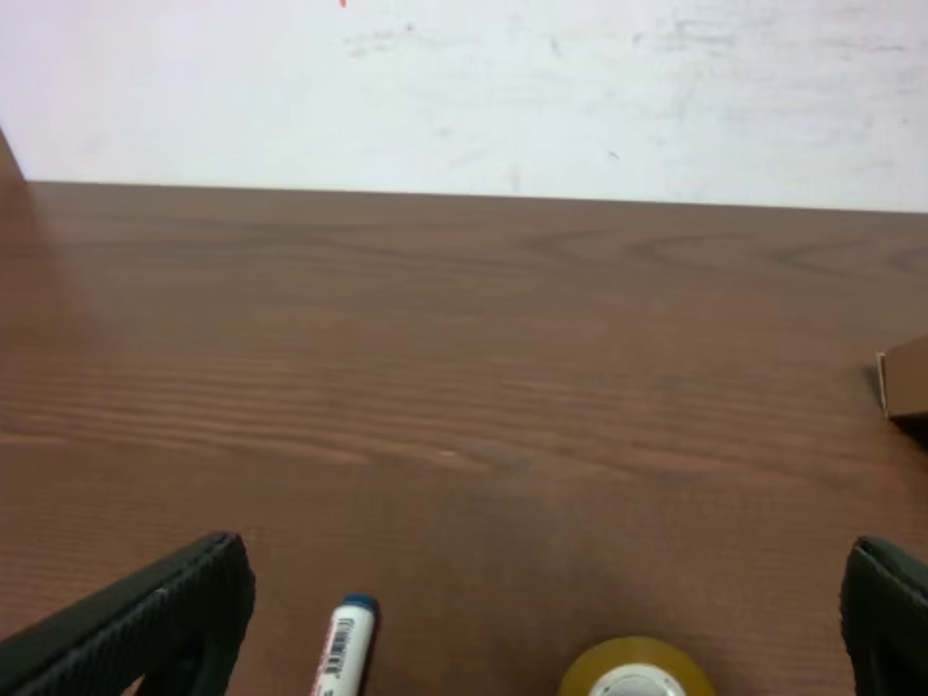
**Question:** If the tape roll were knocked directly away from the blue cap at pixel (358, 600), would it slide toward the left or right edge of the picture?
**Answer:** right

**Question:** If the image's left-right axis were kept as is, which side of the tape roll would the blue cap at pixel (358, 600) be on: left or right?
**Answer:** left

